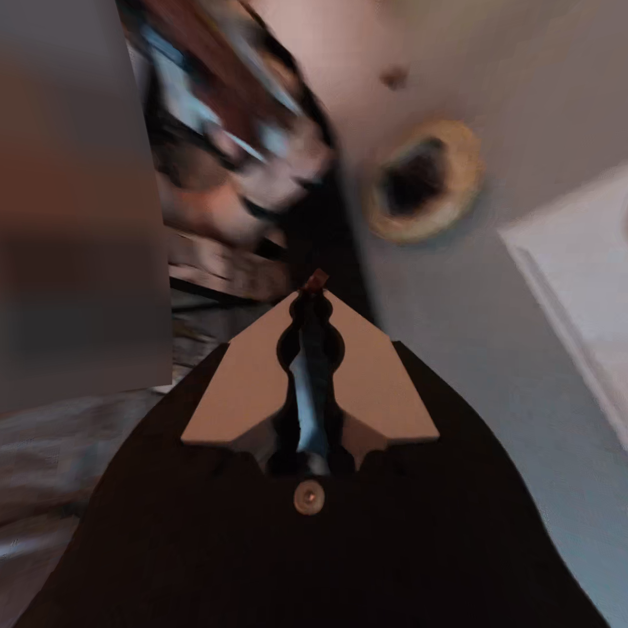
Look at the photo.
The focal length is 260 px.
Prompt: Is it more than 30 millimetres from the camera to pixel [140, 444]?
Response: Yes.

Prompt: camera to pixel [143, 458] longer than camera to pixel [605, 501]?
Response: No.

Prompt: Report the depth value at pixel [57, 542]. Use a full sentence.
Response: In this image, the depth of pixel [57, 542] is roughly 204 millimetres.

